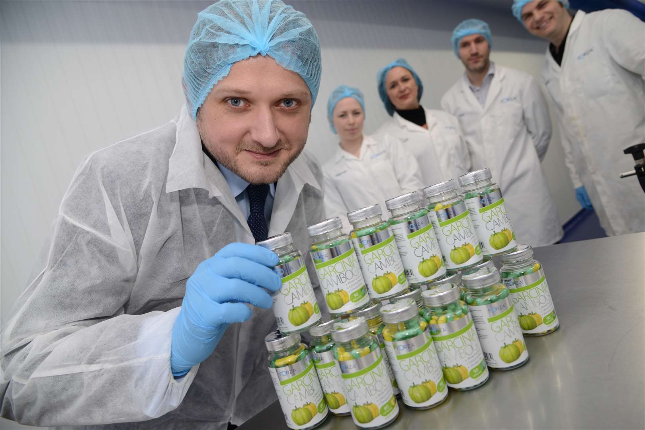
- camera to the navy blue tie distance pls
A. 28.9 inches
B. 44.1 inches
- B.
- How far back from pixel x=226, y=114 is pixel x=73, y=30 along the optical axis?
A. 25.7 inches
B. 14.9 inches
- A.
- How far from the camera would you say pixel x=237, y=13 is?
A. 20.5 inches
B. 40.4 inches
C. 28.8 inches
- B.
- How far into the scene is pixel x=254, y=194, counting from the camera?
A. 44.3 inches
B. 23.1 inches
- A.
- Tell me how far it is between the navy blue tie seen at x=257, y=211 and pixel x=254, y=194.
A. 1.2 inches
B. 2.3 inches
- A.
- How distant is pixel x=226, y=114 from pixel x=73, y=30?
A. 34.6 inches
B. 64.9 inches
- A.
